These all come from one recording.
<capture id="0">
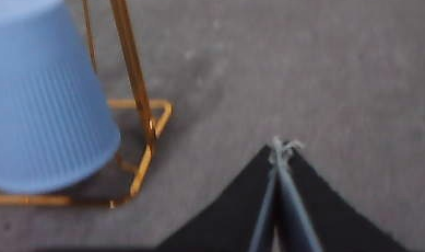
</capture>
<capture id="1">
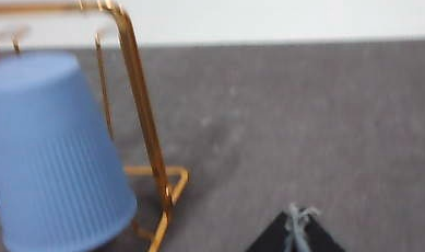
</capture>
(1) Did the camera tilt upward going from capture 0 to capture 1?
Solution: Yes.
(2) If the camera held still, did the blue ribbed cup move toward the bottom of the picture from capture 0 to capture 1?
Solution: Yes.
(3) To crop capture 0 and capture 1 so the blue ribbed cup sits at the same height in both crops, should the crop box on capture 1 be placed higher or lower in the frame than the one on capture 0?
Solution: Lower.
